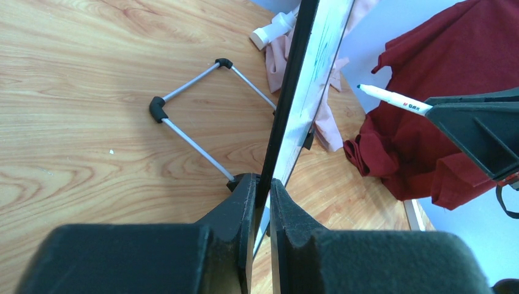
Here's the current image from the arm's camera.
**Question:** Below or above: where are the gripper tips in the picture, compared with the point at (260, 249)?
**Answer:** above

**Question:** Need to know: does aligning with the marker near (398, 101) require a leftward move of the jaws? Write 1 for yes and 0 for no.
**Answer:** 0

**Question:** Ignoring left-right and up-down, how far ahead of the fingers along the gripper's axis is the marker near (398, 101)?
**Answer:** 9.8 centimeters

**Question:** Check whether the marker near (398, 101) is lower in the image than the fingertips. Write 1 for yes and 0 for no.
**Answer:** 0

